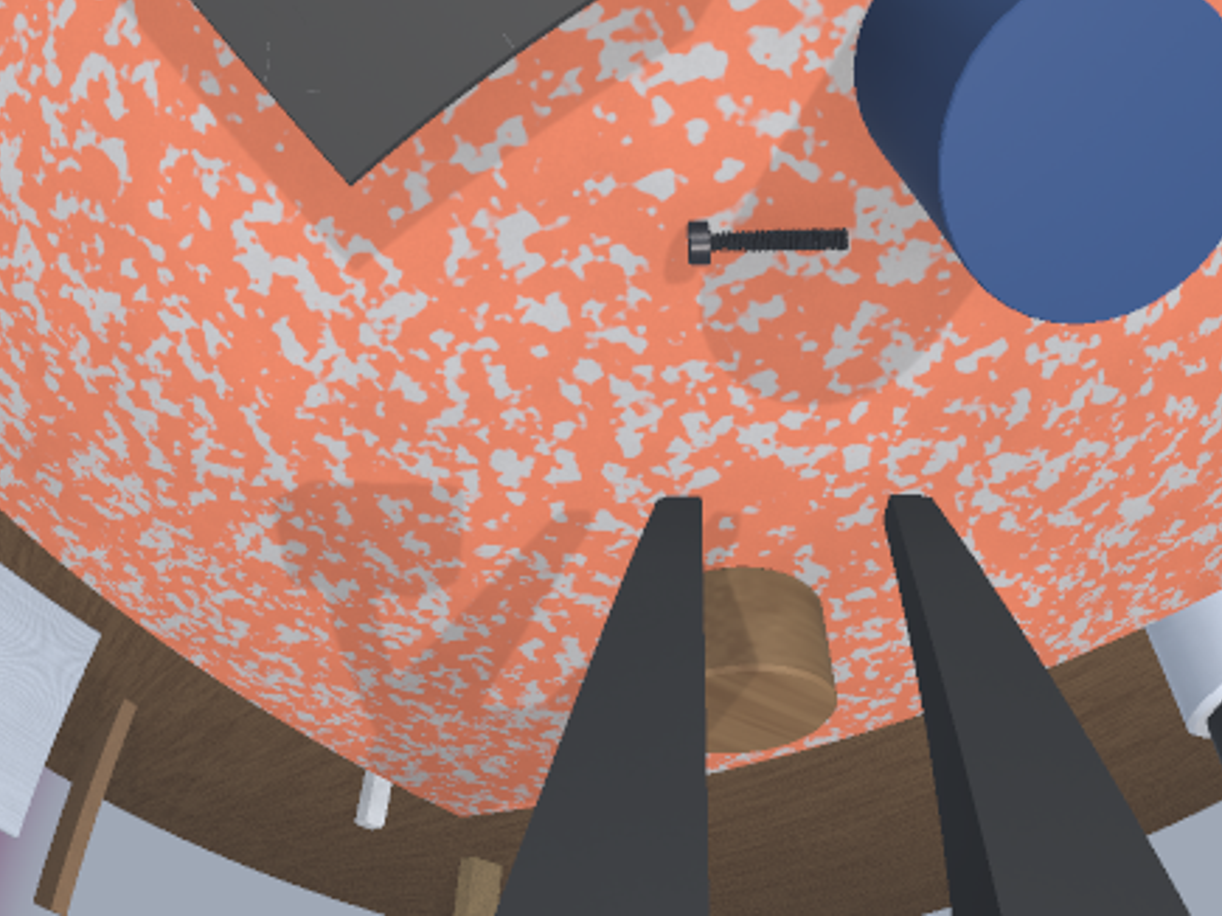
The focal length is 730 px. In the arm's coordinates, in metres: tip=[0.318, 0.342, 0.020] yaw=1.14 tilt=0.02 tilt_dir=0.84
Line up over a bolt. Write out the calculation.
Bolt: at (759, 240)
Going straight down, the gripper lands at: (767, 356)
Error right in the picture ~ -0.004 m
Error up in the picture ~ 0.027 m
Picture right, in the arm's axes = (cos(yaw), sin(yaw)) = (cos(1.14), sin(1.14)) = (0.418, 0.909)
Picture up, in the arm's axes = (-sin(yaw), cos(yaw)) = (-0.909, 0.418)
Move = error right * picture right + error up * picture up = -0.004 * (0.418, 0.909) + 0.027 * (-0.909, 0.418) = (-0.026, 0.008) m
Goal = tip + move = (0.318, 0.342) + (-0.026, 0.008) = (0.292, 0.350) m
Distance to move = sqrt((-0.026)**2 + 0.008**2) = 0.027 m
Already lined up (within 0.02 m)? 0.027 >= 0.02, so no
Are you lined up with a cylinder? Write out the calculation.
Cylinder: at (762, 661)
Going straight down, the gripper lands at: (767, 356)
Error right in the picture ~ 0.002 m
Error up in the picture ~ -0.064 m
Picture right, in the arm's axes = (cos(yaw), sin(yaw)) = (cos(1.14), sin(1.14)) = (0.418, 0.909)
Picture up, in the arm's axes = (-sin(yaw), cos(yaw)) = (-0.909, 0.418)
Move = error right * picture right + error up * picture up = 0.002 * (0.418, 0.909) + (-0.064) * (-0.909, 0.418) = (0.059, -0.025) m
Goal = tip + move = (0.318, 0.342) + (0.059, -0.025) = (0.377, 0.317) m
Distance to move = sqrt(0.059**2 + (-0.025)**2) = 0.064 m
Lined up (within 0.02 m)? 0.064 >= 0.02, so no
